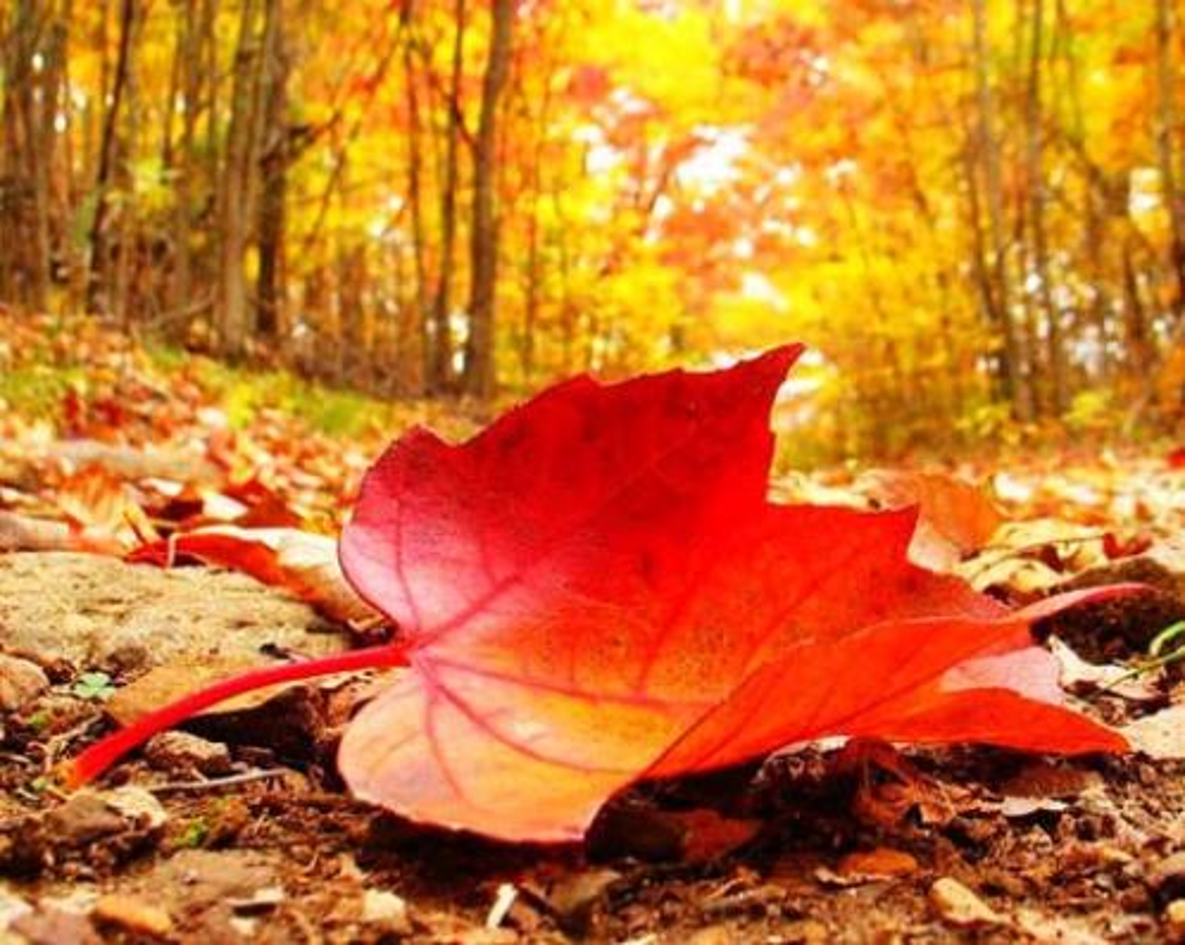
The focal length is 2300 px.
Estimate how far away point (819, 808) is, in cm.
26.4
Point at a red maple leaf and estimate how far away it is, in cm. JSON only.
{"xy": [641, 612], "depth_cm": 25.8}
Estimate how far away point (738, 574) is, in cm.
25.7
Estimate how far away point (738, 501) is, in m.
0.26
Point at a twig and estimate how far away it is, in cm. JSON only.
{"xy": [217, 781], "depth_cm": 27.2}
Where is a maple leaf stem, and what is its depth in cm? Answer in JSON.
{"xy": [217, 696], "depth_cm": 24.6}
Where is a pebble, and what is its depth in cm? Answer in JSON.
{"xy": [186, 753], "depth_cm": 28.0}
